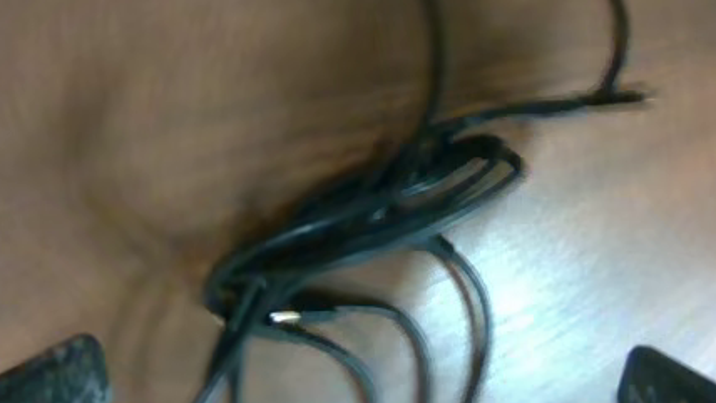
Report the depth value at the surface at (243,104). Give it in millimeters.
Estimated at 238 millimeters.

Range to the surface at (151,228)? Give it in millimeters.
Roughly 223 millimeters.

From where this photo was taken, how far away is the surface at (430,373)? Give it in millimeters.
Around 294 millimeters.

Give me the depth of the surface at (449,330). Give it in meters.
Looks like 0.298 meters.

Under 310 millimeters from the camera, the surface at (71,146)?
yes

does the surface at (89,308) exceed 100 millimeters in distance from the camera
yes

